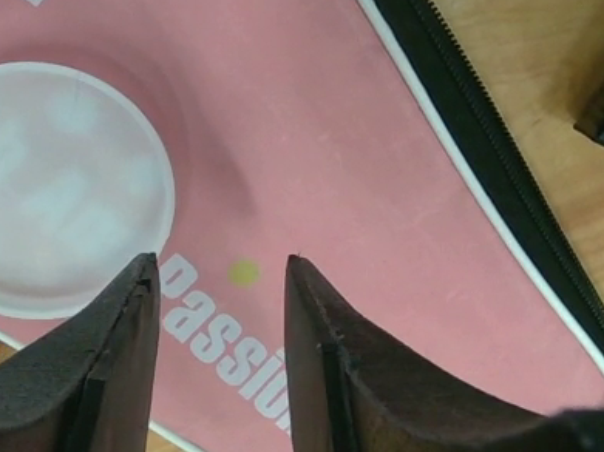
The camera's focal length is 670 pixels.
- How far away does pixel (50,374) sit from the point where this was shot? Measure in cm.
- 8.1 cm.
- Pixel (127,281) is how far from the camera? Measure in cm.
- 12.2 cm.
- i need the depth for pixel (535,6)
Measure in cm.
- 17.8 cm.
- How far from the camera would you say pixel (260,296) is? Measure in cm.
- 18.8 cm.
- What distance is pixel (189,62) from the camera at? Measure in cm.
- 15.9 cm.
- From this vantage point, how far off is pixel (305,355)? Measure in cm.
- 10.8 cm.
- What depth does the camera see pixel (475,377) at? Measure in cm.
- 20.5 cm.
